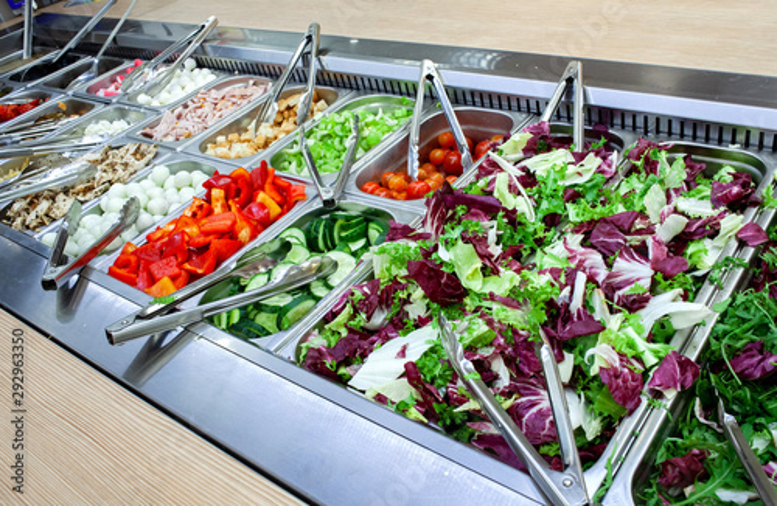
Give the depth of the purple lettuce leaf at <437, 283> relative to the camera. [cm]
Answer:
69.5 centimetres
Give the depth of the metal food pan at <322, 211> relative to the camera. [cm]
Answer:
91.4 centimetres
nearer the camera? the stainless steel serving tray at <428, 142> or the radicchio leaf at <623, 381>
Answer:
the radicchio leaf
